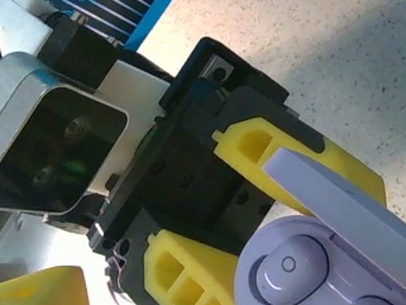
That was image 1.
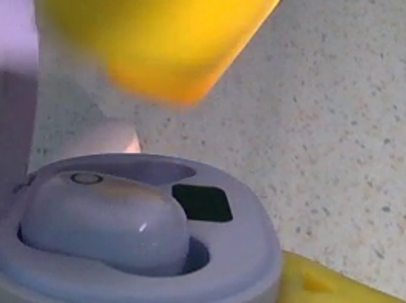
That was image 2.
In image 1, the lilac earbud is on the right.
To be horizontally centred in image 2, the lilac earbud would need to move right.
